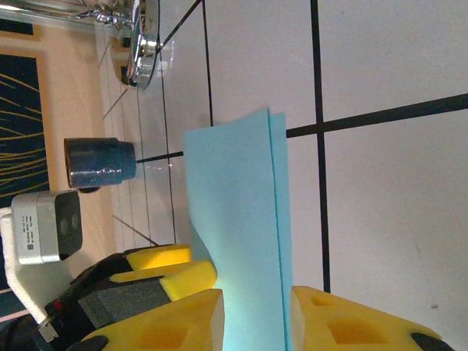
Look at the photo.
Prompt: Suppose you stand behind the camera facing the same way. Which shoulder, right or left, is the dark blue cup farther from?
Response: right

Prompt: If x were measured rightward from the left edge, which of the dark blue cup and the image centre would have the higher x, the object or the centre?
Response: the centre

